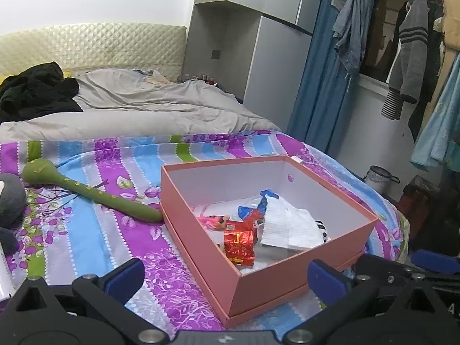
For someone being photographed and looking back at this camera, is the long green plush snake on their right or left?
right
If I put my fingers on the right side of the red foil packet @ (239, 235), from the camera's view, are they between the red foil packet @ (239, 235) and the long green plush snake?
no
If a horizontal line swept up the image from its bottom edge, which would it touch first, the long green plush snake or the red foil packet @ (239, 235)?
the red foil packet
